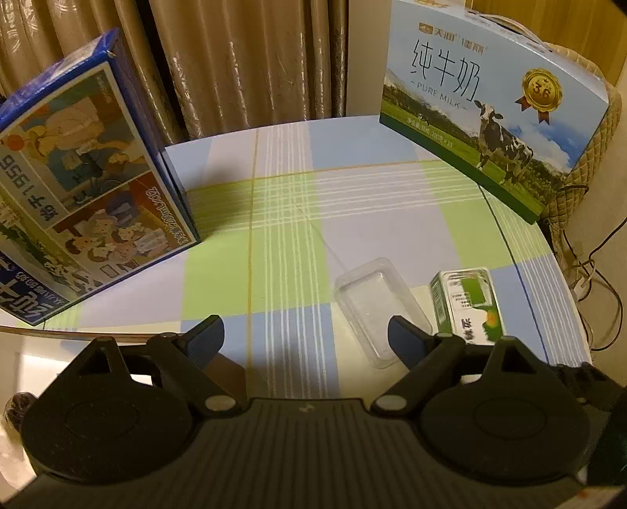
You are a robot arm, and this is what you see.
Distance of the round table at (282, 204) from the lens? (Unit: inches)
13.0 inches.
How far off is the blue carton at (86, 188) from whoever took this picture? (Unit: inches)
7.1 inches.
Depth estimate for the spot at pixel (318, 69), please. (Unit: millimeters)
1050 millimeters.
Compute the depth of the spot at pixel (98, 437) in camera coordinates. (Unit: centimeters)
3.9 centimeters.
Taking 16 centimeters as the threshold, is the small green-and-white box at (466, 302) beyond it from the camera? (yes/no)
Yes.
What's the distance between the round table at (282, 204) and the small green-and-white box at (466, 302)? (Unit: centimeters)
22.0 centimeters.
